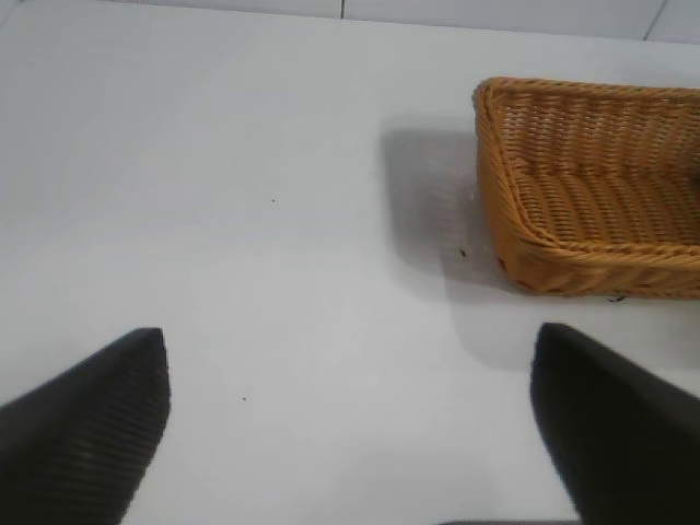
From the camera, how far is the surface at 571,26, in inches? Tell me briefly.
I'd estimate 27.6 inches.
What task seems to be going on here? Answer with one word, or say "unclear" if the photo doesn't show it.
Unclear
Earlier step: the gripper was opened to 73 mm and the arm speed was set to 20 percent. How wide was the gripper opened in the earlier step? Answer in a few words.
73 mm
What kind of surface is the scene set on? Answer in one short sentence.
It is a smooth white surface, like a tabletop.
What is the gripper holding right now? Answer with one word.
Nothing
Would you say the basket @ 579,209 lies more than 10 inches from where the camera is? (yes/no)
yes
